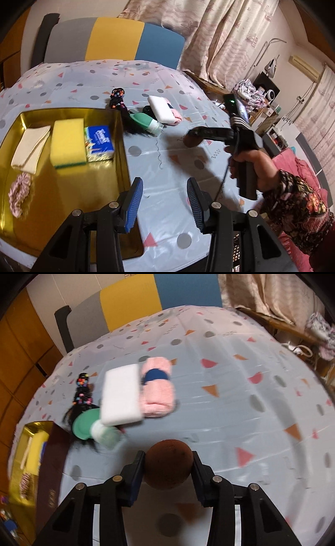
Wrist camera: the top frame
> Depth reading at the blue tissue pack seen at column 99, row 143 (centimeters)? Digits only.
21.5
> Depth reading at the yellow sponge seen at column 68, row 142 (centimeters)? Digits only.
18.1
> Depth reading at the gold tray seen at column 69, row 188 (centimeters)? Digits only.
16.3
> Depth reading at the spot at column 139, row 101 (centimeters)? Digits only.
43.0
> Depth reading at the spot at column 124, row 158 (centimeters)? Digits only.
19.7
